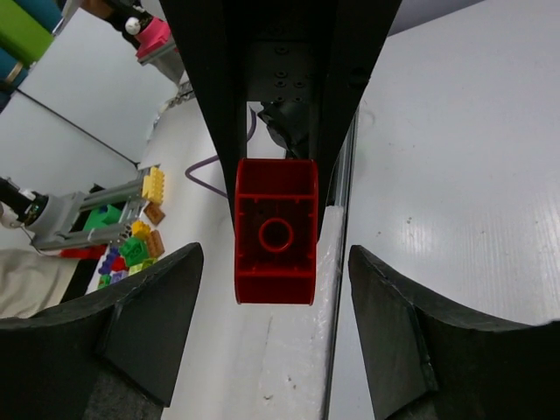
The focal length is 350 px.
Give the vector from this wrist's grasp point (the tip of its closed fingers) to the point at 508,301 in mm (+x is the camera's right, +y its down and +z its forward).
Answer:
(224, 73, 186)

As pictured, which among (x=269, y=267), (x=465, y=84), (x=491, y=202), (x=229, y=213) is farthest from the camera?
(x=229, y=213)

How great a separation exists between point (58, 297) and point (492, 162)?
108.7 cm

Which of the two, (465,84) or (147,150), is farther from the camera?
(147,150)

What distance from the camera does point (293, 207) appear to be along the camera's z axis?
0.442 ft

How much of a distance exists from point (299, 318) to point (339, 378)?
8.8 cm

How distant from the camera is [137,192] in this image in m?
0.808

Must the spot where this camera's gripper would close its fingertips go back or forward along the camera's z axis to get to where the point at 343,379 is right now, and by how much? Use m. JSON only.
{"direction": "forward", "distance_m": 0.234}

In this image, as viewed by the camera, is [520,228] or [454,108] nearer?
[520,228]

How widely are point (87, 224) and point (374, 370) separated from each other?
0.982 m

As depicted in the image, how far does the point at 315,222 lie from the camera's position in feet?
0.441

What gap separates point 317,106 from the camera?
0.144 m

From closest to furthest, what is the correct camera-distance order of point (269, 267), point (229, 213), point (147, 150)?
point (269, 267) → point (229, 213) → point (147, 150)

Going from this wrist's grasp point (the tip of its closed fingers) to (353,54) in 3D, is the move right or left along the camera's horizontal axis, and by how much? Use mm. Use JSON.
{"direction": "right", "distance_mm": 29}

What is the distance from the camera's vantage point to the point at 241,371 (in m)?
0.460

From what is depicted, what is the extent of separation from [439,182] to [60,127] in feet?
7.687

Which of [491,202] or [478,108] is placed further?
[478,108]

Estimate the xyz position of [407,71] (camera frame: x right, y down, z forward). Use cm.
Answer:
(19.9, -22.7, 56.5)

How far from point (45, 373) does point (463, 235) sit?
41.2 cm

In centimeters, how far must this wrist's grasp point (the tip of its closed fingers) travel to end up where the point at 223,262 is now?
45.2

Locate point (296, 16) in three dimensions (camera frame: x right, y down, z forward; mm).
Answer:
(3, -72, 128)

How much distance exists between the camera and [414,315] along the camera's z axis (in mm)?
74

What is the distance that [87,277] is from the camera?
93.5 centimetres

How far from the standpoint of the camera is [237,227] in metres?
0.135

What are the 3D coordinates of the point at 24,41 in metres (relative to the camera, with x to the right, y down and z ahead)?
(-1.516, -0.961, 1.959)

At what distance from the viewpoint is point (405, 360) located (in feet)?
0.247

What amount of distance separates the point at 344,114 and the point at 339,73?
1.6cm
